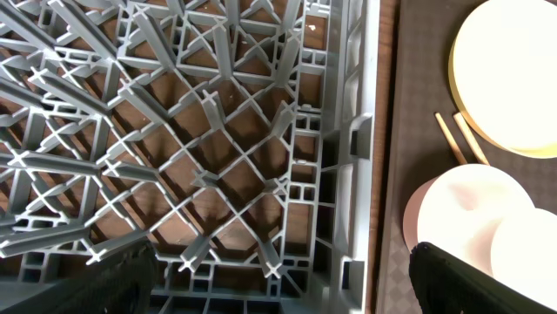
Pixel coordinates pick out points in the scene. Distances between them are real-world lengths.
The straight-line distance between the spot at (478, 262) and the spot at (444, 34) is 25 cm.
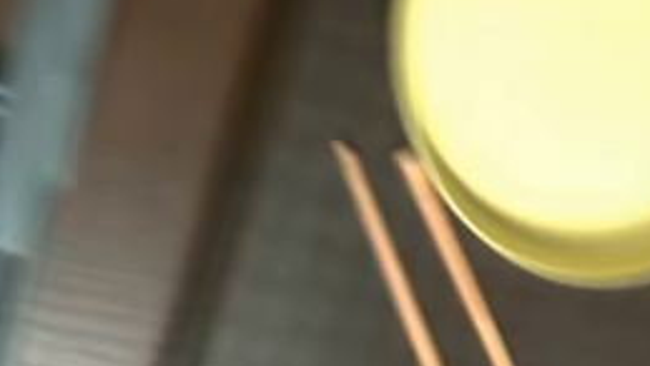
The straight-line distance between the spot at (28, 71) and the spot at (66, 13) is 2 cm.
